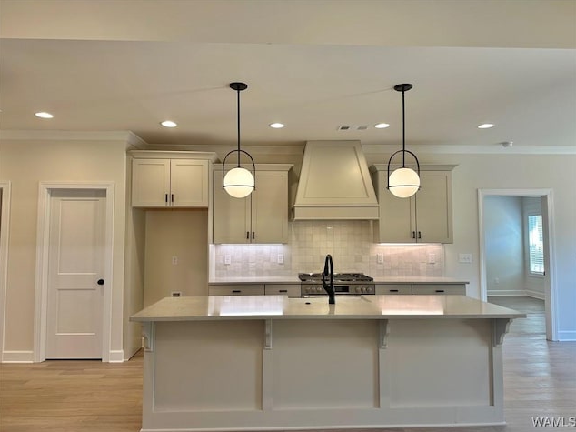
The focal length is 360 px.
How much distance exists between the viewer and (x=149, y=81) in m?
2.85

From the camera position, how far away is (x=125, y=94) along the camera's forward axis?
122 inches

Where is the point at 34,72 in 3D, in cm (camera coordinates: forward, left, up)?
(269, 187, 106)

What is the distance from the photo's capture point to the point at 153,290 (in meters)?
4.86

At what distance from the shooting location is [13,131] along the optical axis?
13.8ft

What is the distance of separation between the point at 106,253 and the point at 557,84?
4713 millimetres

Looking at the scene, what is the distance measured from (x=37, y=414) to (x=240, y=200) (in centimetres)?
287

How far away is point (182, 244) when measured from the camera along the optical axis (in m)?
4.91

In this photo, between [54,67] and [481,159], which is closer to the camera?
[54,67]

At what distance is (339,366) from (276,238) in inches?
85.9

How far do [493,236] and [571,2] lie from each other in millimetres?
7497

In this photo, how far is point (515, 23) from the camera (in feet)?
7.98

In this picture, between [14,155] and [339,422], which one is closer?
[339,422]

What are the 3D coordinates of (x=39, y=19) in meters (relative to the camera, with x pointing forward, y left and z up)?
(2.31, 1.57, 1.24)

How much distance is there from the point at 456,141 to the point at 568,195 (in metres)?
1.89

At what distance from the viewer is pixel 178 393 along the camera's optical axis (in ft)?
8.84

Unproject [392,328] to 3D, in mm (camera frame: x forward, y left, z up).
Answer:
(2784, -794, -860)

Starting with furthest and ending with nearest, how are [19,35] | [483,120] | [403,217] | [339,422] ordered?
[403,217], [483,120], [339,422], [19,35]

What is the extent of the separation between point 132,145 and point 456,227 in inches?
173

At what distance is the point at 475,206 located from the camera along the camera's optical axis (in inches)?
200

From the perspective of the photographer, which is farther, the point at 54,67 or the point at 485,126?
the point at 485,126

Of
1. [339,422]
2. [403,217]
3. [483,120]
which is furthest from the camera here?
[403,217]

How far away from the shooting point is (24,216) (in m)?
4.23
